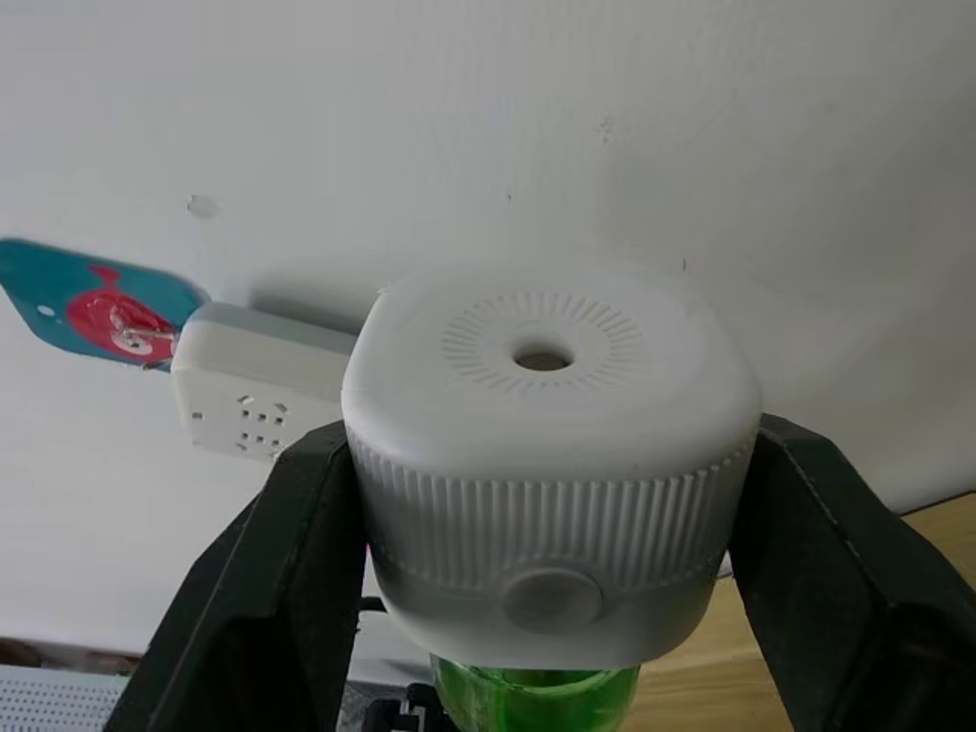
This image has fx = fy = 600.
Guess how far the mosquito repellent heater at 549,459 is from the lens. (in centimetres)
approximately 6.8 centimetres

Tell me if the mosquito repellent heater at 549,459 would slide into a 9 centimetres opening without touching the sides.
yep

